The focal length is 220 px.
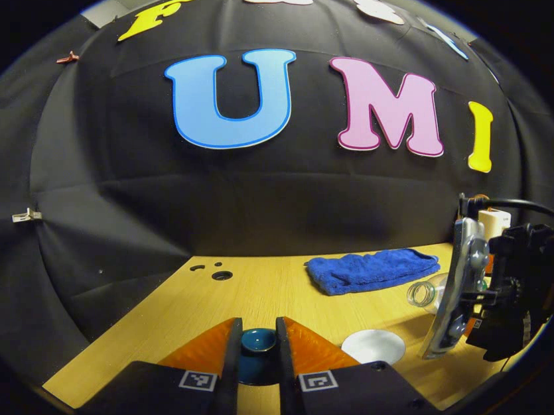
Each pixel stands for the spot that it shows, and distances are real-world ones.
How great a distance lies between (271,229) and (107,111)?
611 mm

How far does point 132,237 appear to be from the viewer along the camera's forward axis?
51.2 centimetres

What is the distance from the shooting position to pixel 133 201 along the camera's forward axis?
0.49 m

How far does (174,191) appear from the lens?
0.49 metres

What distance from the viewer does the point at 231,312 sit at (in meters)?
0.34

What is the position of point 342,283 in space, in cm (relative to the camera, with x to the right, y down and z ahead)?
(14.3, 17.9, 40.4)

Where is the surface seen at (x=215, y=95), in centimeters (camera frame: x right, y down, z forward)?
(-13.3, -29.9, 41.2)

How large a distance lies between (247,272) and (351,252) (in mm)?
313

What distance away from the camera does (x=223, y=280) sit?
0.48m

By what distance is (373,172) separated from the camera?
49.0cm

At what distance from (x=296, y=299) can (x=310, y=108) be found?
48.1cm

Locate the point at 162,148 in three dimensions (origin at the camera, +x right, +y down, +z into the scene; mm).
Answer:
(-275, -172, 444)

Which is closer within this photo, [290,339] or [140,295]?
[290,339]

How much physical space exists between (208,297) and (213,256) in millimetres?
243

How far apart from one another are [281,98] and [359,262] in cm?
48.1

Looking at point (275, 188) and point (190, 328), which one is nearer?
point (190, 328)

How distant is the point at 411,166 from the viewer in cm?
47.6

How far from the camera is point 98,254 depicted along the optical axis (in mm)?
435

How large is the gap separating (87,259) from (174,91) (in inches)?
22.79

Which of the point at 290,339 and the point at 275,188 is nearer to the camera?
the point at 290,339

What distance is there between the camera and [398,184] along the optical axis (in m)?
0.50

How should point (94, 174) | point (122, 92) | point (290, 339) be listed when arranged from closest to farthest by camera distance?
point (290, 339) < point (122, 92) < point (94, 174)

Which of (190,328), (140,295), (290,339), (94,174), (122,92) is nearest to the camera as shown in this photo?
(290,339)
